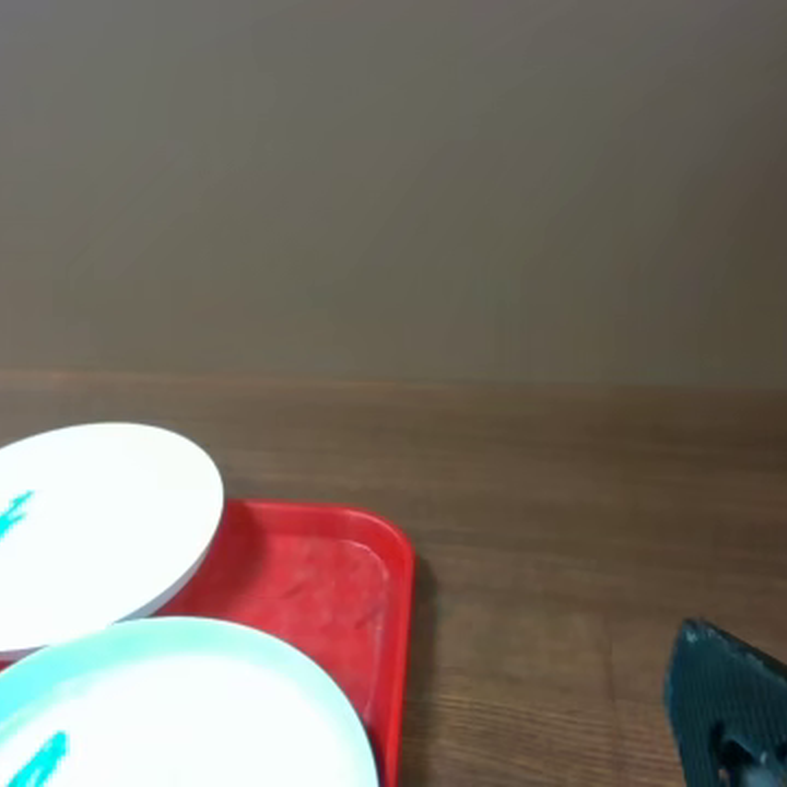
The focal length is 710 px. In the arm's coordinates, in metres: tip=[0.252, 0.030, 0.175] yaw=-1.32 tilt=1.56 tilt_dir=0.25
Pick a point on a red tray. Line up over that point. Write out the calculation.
Red tray: at (304, 576)
Where the gripper would land: below the picture
Error right in the picture: about -0.019 m
Error up in the picture: about 0.229 m
Picture right, in the arm's axes = (cos(yaw), sin(yaw)) = (cos(-1.32), sin(-1.32)) = (0.248, -0.969)
Picture up, in the arm's axes = (-sin(yaw), cos(yaw)) = (0.969, 0.248)
Move = error right * picture right + error up * picture up = -0.019 * (0.248, -0.969) + 0.229 * (0.969, 0.248) = (0.217, 0.075) m
Target = tip + move = (0.252, 0.030) + (0.217, 0.075) = (0.469, 0.105) m
Distance to move = sqrt(0.217^2 + 0.075^2) = 0.230 m
Already lined up (within 0.02 m)? 0.230 >= 0.02, so no
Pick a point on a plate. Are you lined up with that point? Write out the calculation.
Plate: at (53, 543)
Where the gripper would land: below the picture
Error right in the picture: about -0.163 m
Error up in the picture: about 0.259 m
Picture right, in the arm's axes = (cos(yaw), sin(yaw)) = (cos(-1.32), sin(-1.32)) = (0.248, -0.969)
Picture up, in the arm's axes = (-sin(yaw), cos(yaw)) = (0.969, 0.248)
Move = error right * picture right + error up * picture up = -0.163 * (0.248, -0.969) + 0.259 * (0.969, 0.248) = (0.211, 0.222) m
Target = tip + move = (0.252, 0.030) + (0.211, 0.222) = (0.463, 0.252) m
Distance to move = sqrt(0.211^2 + 0.222^2) = 0.306 m
Lined up (within 0.02 m)? 0.306 >= 0.02, so no
